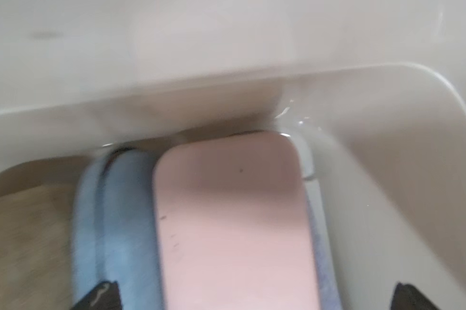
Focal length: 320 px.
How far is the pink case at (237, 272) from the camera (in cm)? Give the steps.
Physical size ~ 6.6 cm
Edge pixels: (163, 281), (314, 263)
Apparent size = sqrt((314 - 163)**2 + (281 - 263)**2) = 152 px
Depth = focal length * physical size / apparent size = 320 * 6.6 / 152 = 13.9 cm
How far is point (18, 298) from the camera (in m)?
0.122
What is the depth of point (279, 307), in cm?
14.1
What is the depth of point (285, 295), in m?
0.142
